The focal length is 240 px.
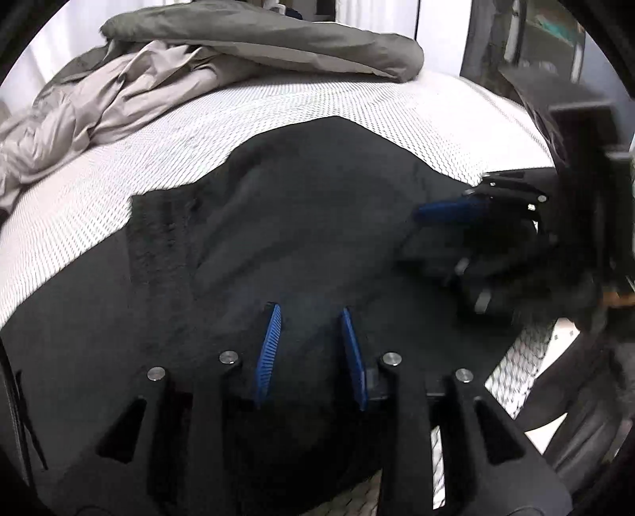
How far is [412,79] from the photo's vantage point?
0.593 m

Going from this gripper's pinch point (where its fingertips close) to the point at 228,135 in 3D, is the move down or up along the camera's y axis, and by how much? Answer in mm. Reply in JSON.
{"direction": "up", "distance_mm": 224}

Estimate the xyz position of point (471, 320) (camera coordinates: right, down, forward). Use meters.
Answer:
(0.120, 0.050, 0.151)

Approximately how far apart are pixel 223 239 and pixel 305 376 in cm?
12.6

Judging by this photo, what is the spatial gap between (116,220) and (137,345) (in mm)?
181

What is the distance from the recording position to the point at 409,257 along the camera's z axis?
18.0cm

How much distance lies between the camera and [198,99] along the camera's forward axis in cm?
50.3

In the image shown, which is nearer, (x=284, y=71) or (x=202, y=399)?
(x=202, y=399)

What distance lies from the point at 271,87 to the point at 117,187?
453 millimetres

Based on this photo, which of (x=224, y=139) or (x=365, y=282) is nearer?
(x=365, y=282)

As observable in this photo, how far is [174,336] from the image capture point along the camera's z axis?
146 millimetres

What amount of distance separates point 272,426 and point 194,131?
456mm

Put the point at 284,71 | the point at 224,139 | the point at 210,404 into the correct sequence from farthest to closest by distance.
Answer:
the point at 284,71 > the point at 224,139 > the point at 210,404

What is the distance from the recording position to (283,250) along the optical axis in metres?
0.189

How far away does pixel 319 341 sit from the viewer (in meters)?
0.145

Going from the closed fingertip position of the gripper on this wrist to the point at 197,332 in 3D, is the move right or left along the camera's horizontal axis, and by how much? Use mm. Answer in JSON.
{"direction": "left", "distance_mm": 77}

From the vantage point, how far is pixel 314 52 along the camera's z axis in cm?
48.4

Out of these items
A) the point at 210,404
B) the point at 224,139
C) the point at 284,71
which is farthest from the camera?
the point at 284,71

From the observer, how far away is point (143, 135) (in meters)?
0.399

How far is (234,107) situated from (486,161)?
496 mm

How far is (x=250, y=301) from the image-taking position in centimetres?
16.2

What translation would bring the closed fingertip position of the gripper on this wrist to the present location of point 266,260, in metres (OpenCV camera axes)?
(-0.033, -0.029, 0.053)

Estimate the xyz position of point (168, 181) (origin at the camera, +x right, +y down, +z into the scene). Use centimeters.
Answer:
(-18.8, -9.4, 27.3)

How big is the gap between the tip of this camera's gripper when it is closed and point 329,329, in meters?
0.026

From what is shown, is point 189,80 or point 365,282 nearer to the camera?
point 365,282

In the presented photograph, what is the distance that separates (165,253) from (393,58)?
747 mm

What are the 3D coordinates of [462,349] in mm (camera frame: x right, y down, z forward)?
(109, 69, 142)
